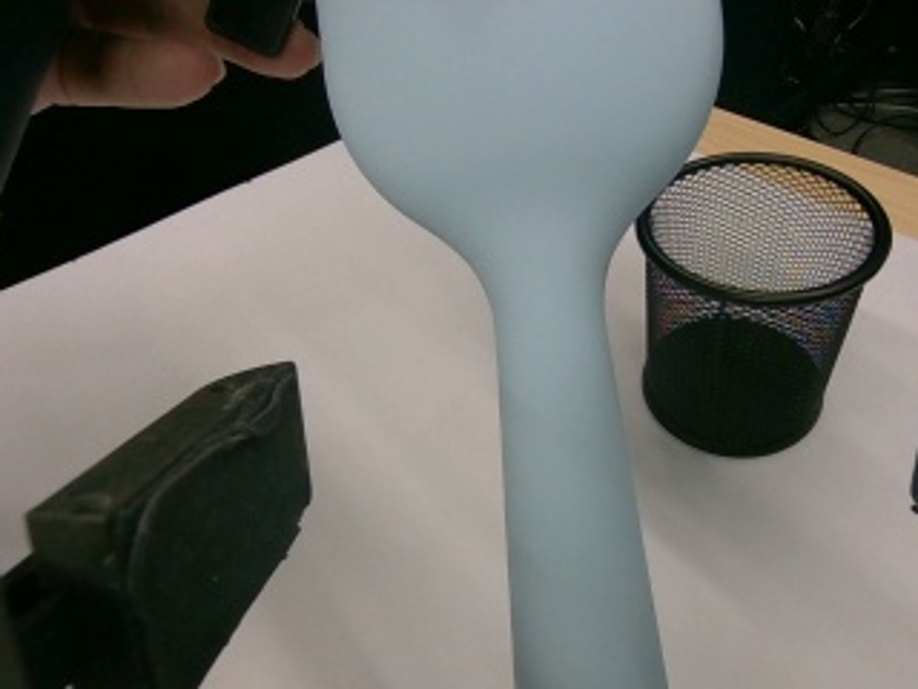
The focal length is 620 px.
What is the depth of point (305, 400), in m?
0.32
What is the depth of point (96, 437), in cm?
31.0
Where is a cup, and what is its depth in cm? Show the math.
Position in the image: (761, 228)
Opposite edges: (678, 436), (796, 159)
Size in pixels = √((796 - 678)² + (436 - 159)²) = 301 px
Actual size ≈ 12.6 cm
Depth = focal length · actual size / size in pixels = 620 · 12.6 / 301 = 26.0 cm
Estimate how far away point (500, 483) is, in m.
0.27
